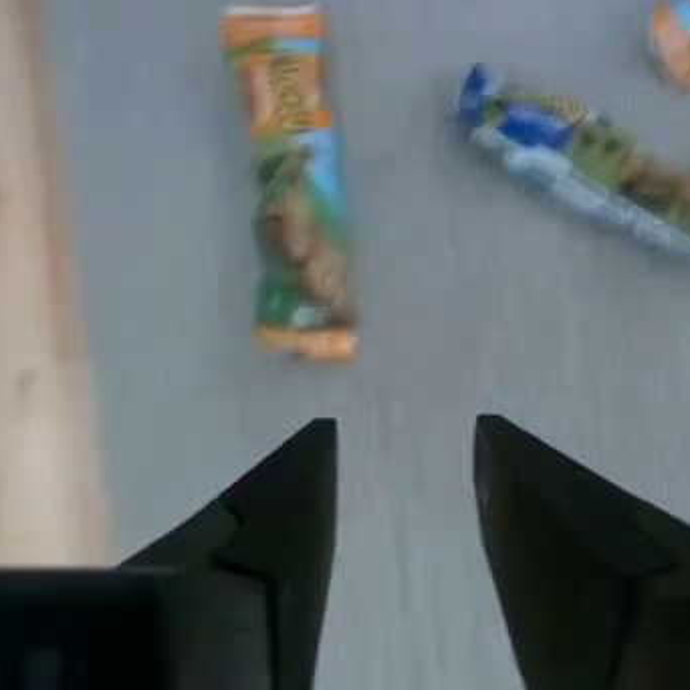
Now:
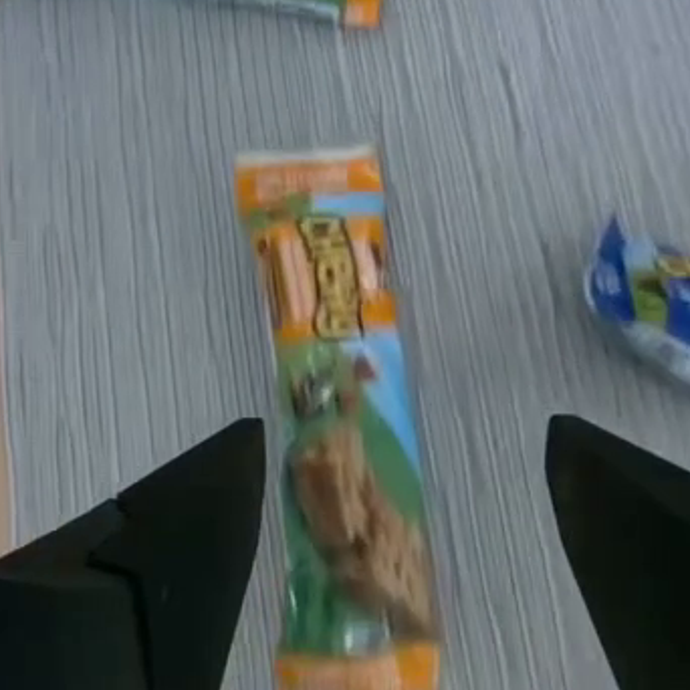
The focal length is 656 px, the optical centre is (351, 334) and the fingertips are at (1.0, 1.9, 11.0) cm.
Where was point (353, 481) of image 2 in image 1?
[301, 225]
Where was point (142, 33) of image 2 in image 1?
out of view
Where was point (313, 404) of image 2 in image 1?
[273, 176]
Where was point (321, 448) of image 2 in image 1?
[280, 205]
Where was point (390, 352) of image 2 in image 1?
[324, 144]
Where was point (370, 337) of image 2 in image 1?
[311, 134]
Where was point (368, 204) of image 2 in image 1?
[312, 46]
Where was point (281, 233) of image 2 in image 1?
[253, 62]
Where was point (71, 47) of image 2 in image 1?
out of view
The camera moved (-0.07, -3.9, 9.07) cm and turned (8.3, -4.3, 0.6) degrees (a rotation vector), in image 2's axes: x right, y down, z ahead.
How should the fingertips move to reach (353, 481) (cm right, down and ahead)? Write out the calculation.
Match in image 1: (301, 225)
Lens distortion: small
With the camera's turn undone = (301, 225) rotated by (-8.3, 4.3, -0.6) degrees = (350, 321)
Shift in y = 321 - 481 = -160 px
Pixels from centre = 321 - 334 = -13 px
Depth = (focal length · move down - pixels from centre · move ahead) / shift = (656 · (-3.9) - (-13) · 9.07) / (-160) = (-2558.4 - (-117.91)) / (-160) = -2440.49 / (-160) = 15.3 cm
Right of the camera = (x - centre x) · depth / focal length = (353 - 351) · 15.3 / 656 = 0.0 cm
Down from the camera = (y - centre y) · depth / focal length = (481 - 334) · 15.3 / 656 = 3.4 cm
Offset = (right, down, depth) - fingertips = (0.0, 3.4, 15.3) - (1.0, 1.9, 11.0) = (-1.0, 1.5, 4.3) cm
Would the fingertips close on that exact spot? no
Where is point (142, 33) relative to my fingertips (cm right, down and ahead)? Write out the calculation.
Match in image 1: out of view, so can't triangulate
Estimated depth ≈ 19.4 cm
Right of the camera ≈ -6.3 cm
Down from the camera ≈ -9.0 cm
Offset = (right, down, depth) - fingertips = (-6.3, -9.0, 19.4) - (1.0, 1.9, 11.0) = (-7.3, -10.9, 8.4) cm
Would the fingertips close on that exact spot? no
